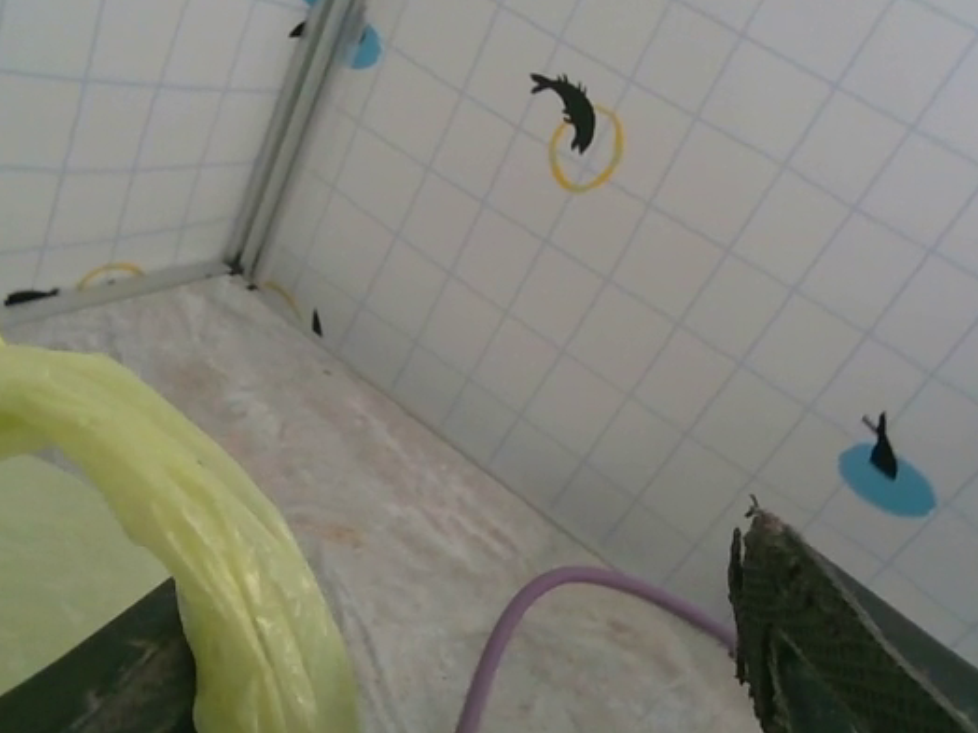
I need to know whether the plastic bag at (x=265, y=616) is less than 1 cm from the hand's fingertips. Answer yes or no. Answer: no
